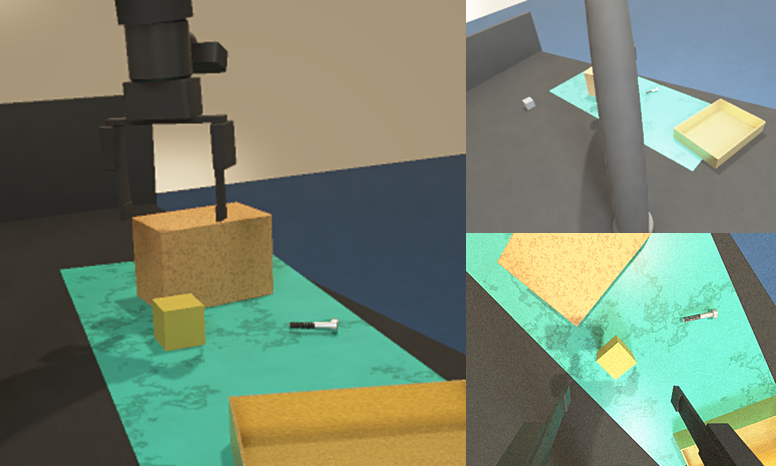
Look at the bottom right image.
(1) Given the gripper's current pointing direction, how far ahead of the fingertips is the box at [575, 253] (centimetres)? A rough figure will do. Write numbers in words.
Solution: Three centimetres.
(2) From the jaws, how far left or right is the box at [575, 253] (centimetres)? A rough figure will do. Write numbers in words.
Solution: Left four centimetres.
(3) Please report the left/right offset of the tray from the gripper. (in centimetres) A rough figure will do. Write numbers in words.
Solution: Right thirty centimetres.
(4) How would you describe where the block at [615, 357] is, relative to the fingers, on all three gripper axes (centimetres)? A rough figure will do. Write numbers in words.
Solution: Left zero centimetres, up zero centimetres, forward eight centimetres.
